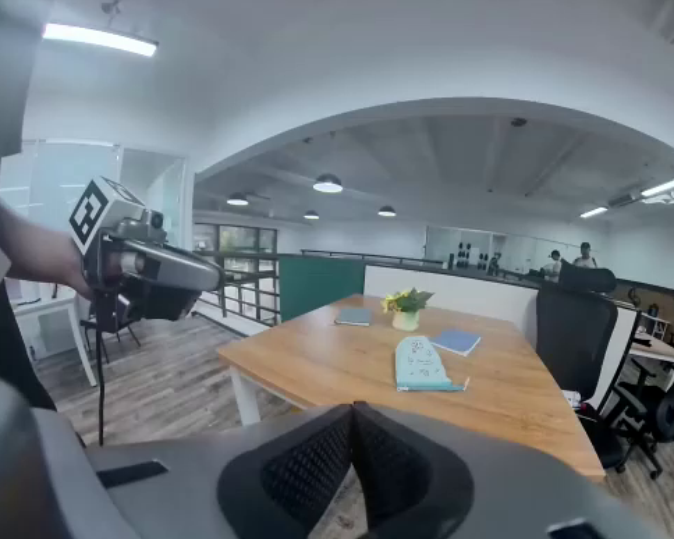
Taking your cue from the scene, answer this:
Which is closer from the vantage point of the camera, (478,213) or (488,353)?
(488,353)

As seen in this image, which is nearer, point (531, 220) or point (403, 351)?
point (403, 351)

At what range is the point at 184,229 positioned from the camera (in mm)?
2681

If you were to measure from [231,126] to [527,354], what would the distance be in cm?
340.7

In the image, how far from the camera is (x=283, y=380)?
1.484ft

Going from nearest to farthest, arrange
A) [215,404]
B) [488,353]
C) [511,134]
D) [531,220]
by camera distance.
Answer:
1. [488,353]
2. [215,404]
3. [511,134]
4. [531,220]

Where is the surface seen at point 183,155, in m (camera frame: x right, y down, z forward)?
(-2.148, -1.643, 2.485)

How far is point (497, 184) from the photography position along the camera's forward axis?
4.30m

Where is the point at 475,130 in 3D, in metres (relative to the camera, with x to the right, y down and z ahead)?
(2.277, -2.468, 2.876)

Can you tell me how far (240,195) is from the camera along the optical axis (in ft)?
16.25

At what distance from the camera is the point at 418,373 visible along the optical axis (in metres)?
0.46

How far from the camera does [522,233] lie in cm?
431.7

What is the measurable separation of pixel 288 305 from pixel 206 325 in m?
1.80

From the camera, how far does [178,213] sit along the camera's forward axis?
8.685ft

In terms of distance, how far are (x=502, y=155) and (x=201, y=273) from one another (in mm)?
5085

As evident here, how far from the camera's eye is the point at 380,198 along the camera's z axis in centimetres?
560.6

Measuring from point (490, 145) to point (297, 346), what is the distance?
4652mm

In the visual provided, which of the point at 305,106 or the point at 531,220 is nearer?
the point at 305,106

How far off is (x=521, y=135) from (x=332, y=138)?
330.8 cm

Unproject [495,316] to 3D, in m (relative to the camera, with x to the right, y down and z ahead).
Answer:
(0.896, 0.248, 0.980)

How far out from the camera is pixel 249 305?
9.159 feet

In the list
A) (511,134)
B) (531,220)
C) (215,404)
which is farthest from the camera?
(531,220)

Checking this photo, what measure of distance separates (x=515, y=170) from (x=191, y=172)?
599.3 cm
